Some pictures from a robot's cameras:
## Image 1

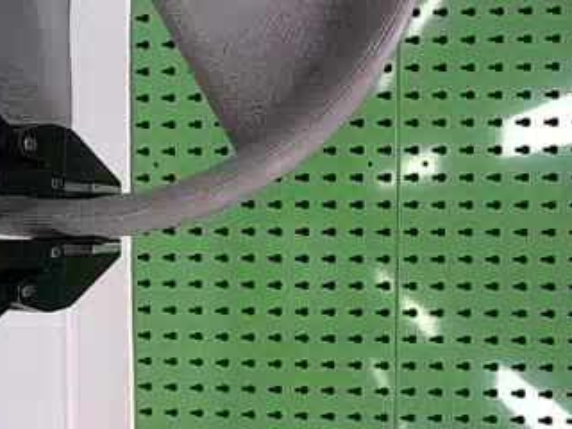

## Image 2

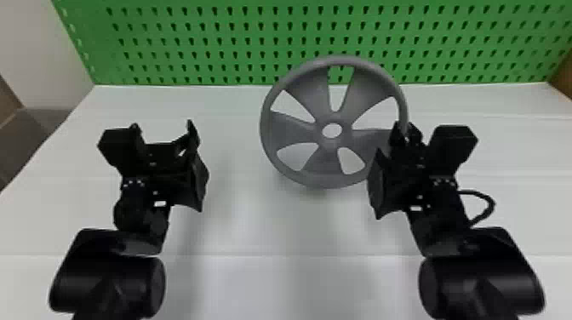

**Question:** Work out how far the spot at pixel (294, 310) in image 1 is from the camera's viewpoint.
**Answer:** Roughly 72.0cm from the viewpoint.

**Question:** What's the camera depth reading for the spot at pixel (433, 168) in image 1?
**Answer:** Estimated at 71.2cm.

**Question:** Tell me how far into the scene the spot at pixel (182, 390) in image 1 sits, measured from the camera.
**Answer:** The camera is 72.4cm from the spot at pixel (182, 390) in image 1.

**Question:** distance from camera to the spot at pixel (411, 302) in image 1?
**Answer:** Depth: 71.6cm.

